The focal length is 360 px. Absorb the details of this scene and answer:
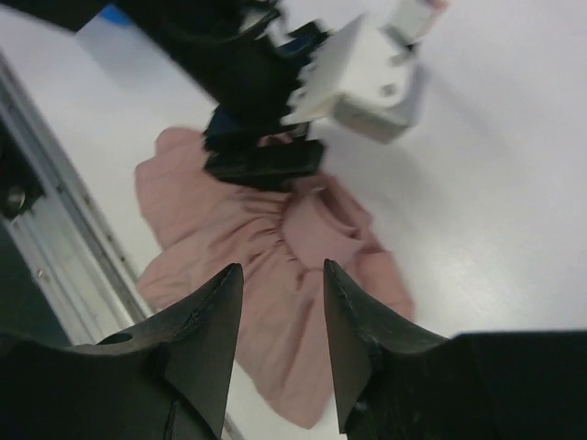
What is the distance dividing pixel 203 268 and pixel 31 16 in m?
0.244

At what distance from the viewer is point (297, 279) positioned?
33.4cm

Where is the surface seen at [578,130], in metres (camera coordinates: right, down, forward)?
(0.254, -0.077, 0.315)

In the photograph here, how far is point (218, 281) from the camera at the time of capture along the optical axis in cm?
11.6

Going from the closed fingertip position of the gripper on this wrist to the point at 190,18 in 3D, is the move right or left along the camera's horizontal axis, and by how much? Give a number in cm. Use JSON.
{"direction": "left", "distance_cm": 5.1}

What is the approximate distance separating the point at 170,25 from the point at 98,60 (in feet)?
1.101

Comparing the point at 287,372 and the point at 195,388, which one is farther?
the point at 287,372

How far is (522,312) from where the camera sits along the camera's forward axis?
1.032ft

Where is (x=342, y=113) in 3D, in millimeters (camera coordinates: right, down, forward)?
(28, -59, 204)

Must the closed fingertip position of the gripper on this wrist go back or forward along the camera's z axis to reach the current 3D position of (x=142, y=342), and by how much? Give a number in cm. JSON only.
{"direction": "back", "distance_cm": 8.0}

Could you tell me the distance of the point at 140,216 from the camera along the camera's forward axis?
16.74 inches

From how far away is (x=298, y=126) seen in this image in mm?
230

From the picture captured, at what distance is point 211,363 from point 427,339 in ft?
0.173

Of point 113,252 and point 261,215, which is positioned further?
point 113,252

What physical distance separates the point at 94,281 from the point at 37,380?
1.513ft

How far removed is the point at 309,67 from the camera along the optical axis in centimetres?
23.1

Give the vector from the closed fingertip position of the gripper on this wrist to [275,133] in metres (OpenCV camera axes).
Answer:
(-0.007, -0.074, 0.087)

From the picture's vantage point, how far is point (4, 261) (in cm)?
47.3

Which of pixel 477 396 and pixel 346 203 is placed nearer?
pixel 477 396

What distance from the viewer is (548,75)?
1.063 ft

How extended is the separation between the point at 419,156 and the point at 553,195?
12.2 cm

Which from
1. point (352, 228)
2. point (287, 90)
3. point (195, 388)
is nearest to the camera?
point (195, 388)

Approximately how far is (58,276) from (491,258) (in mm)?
498

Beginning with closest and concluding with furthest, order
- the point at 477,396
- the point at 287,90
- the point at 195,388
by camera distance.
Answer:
the point at 477,396 < the point at 195,388 < the point at 287,90

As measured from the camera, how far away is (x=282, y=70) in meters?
0.230

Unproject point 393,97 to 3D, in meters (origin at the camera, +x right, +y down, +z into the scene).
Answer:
(0.053, -0.064, 0.191)

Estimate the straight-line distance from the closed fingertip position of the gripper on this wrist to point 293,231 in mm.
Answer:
185
